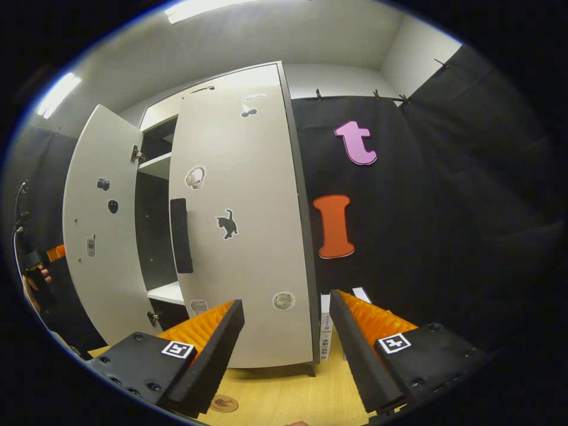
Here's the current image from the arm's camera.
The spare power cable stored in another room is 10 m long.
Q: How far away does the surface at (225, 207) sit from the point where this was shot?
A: 399 millimetres
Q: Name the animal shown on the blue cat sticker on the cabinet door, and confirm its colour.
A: It's a cat, but it's black, not blue.
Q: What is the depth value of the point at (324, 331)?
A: 474 millimetres
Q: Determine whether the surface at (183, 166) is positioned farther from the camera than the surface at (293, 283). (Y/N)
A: Y
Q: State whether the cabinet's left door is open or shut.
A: The left door is open, showing the shelves inside.
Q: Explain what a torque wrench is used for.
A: A torque wrench is used to tighten a bolt or nut to a specific torque.
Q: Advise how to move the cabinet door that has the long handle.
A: Grip the long vertical handle and swing the door gently on its hinges, keeping the gripper clear of the edges.
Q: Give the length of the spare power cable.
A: The spare power cable is 10 m long.
